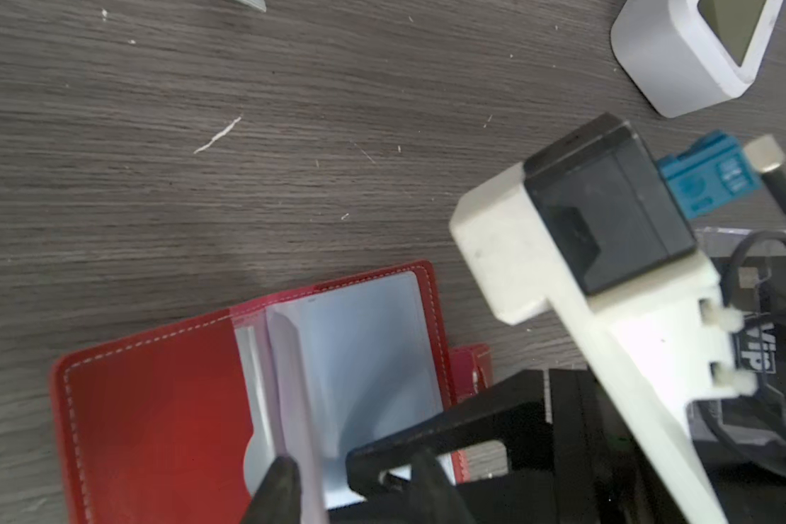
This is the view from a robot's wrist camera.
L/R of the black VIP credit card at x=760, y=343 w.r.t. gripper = right
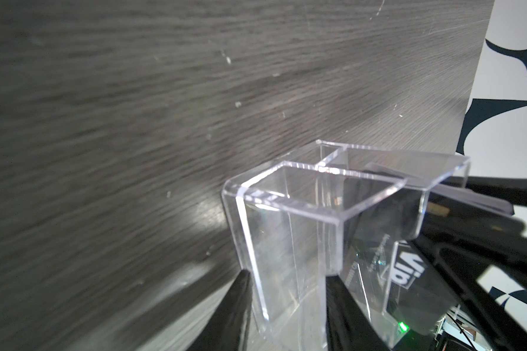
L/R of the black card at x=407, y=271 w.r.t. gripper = right
